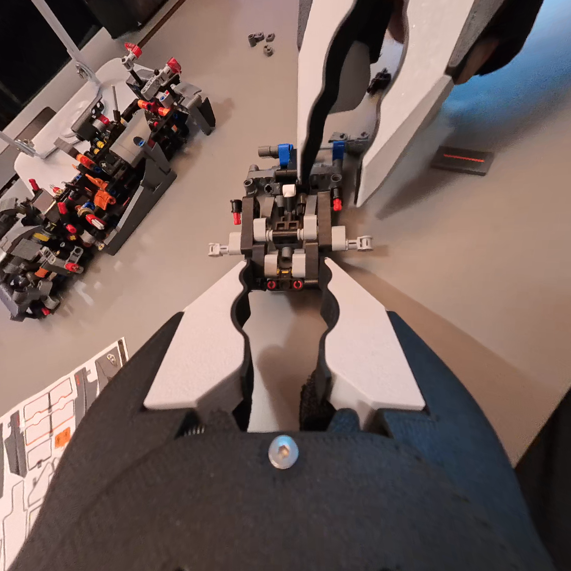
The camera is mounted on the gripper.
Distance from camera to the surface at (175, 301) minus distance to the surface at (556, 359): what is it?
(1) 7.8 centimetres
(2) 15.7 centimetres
(1) 7.8 centimetres
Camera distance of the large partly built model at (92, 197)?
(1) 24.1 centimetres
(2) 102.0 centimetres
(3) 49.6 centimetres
(1) 24.1 centimetres
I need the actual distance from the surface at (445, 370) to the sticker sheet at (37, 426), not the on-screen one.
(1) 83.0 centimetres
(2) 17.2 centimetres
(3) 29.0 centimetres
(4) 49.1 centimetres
(3) 29.0 centimetres
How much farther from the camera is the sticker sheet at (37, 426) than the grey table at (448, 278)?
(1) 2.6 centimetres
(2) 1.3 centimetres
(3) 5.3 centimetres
(3) 5.3 centimetres
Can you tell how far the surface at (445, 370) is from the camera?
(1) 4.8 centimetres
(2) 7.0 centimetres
(2) 7.0 centimetres
